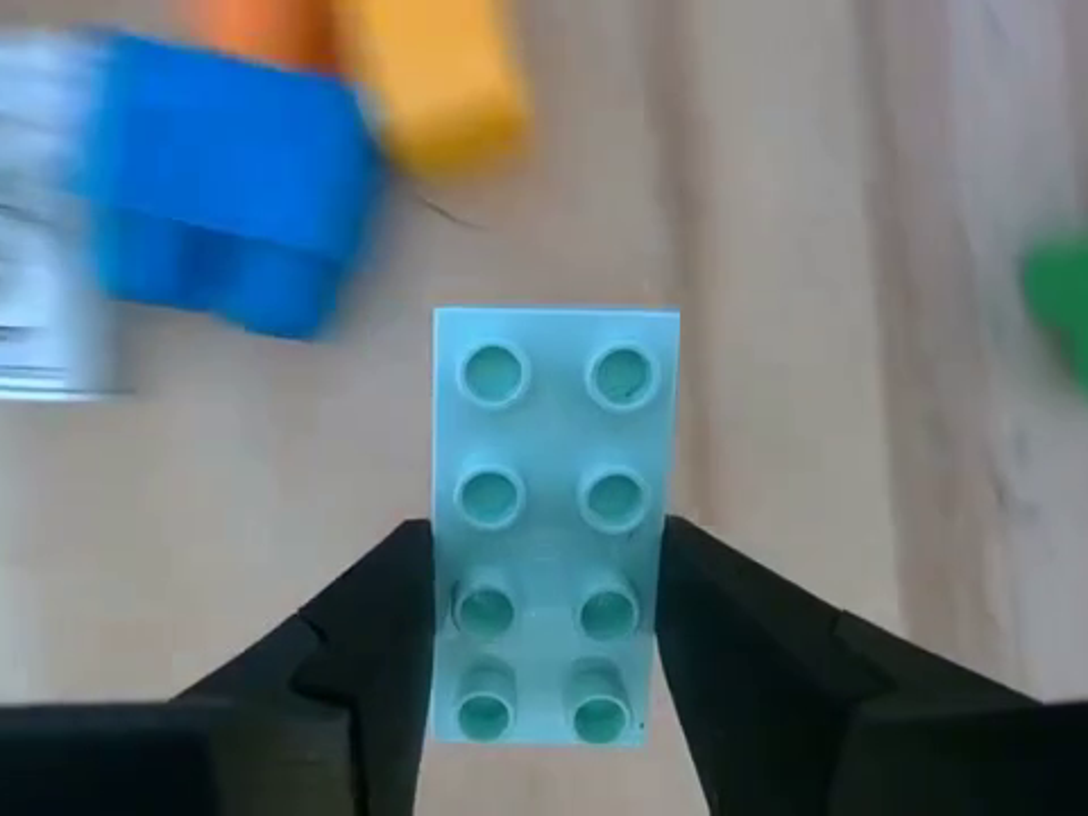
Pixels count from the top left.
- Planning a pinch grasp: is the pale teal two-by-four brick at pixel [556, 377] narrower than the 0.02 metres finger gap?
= no
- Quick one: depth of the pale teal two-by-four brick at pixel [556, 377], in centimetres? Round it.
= 9
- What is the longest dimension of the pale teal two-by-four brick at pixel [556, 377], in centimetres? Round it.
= 6
